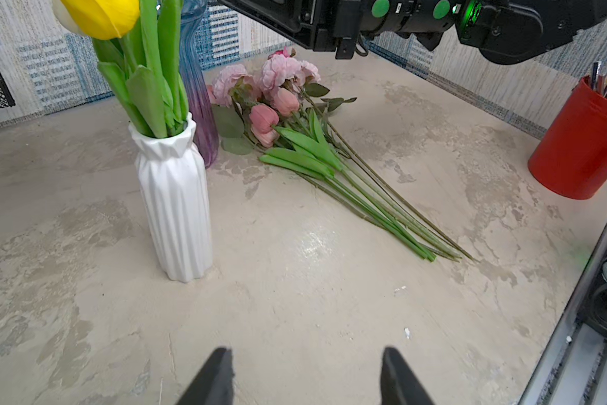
How far does the white ribbed vase seen at (168, 160) sit to either side of the jaws? Measure in meters. Answer: Left by 0.117 m
